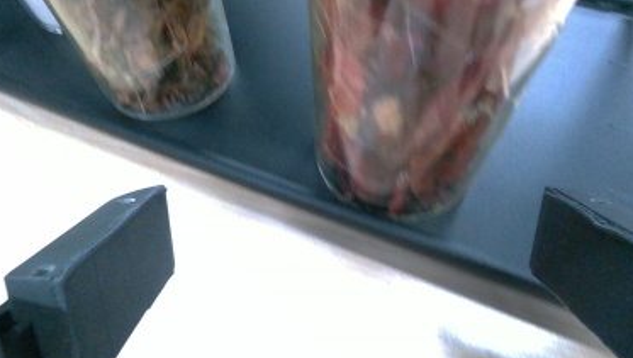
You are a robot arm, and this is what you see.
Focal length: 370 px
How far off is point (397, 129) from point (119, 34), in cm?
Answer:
11.0
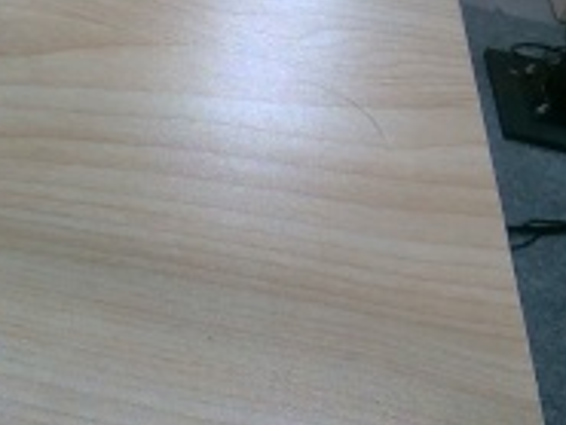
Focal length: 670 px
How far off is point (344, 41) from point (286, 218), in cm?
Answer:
8.1
